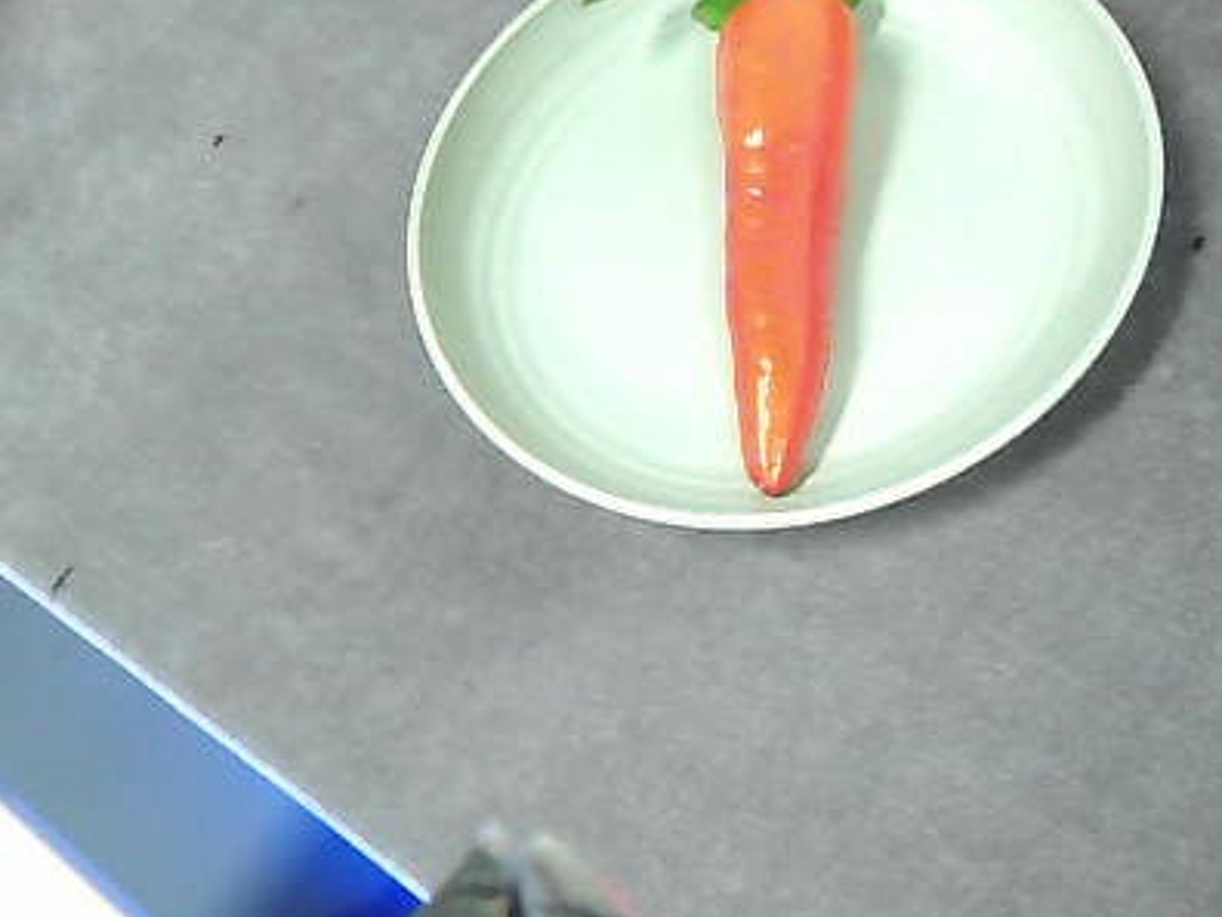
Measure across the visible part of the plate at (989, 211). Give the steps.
Real size ≈ 19.7 cm
Edges: (408, 294), (1165, 159)
Size in pixels = √((1165 - 408)² + (294 - 159)²) = 769 px
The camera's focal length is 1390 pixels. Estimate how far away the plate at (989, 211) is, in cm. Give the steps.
Distance = focal length · real size / size in pixels = 1390 · 19.7 / 769 = 35.6 cm
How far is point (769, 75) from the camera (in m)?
0.37
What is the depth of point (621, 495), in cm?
36.4
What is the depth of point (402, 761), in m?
0.37
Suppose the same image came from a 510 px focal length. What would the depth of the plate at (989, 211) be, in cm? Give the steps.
Distance = focal length · real size / size in pixels = 510 · 19.7 / 769 = 13.1 cm
